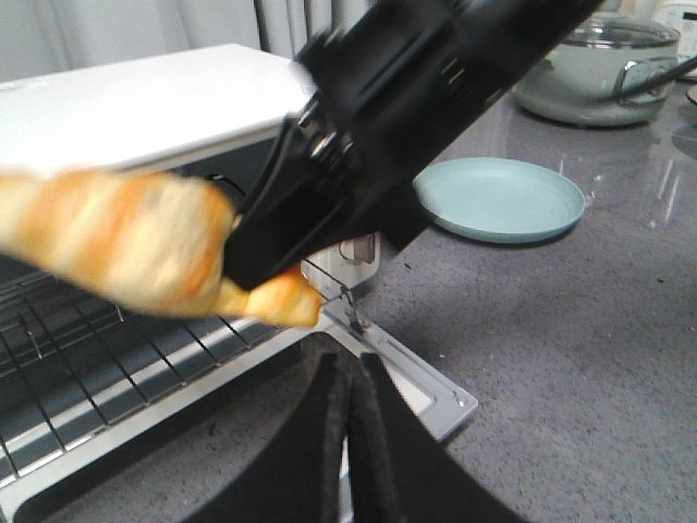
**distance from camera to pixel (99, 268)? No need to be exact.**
21 cm.

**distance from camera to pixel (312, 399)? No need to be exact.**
9 cm.

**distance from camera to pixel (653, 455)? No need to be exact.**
36 cm.

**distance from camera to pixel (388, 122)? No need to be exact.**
21 cm.

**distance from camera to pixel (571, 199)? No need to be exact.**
64 cm.

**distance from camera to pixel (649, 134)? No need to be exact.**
84 cm.

